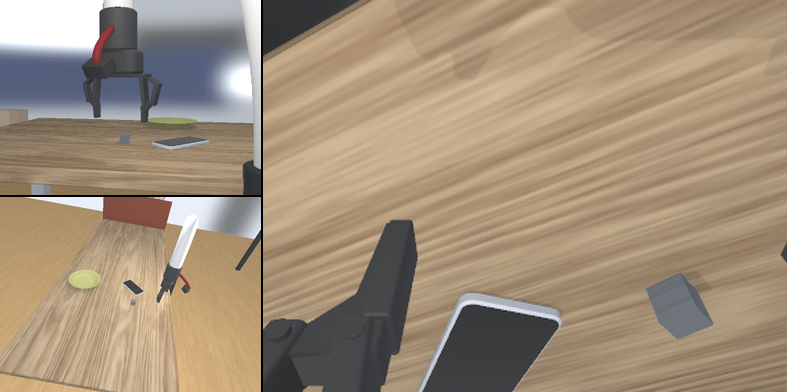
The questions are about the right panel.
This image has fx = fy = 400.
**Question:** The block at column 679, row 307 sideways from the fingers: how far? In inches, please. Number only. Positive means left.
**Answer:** -3.0

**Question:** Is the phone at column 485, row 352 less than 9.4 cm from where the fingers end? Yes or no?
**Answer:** no

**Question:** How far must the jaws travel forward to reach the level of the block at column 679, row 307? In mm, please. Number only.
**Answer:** 62

